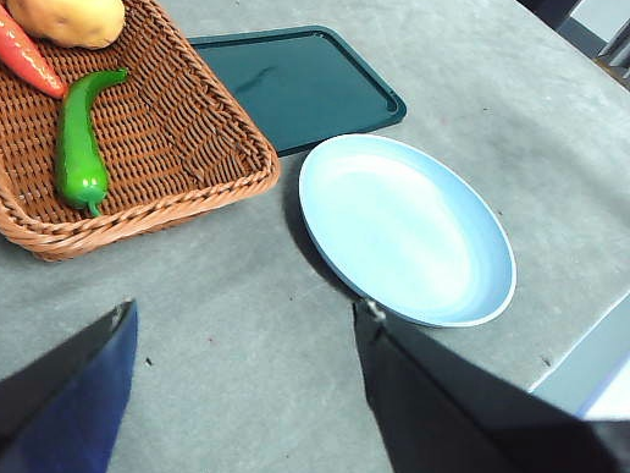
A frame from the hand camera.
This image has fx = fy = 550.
Operator: In top-left-origin pixel coordinates, is the y of the potato minus the y of the pepper at x=78, y=144 positive or negative?
Robot: negative
Operator: To get the pepper at x=78, y=144 more centred, should the arm rotate the camera a bit right?
Robot: no
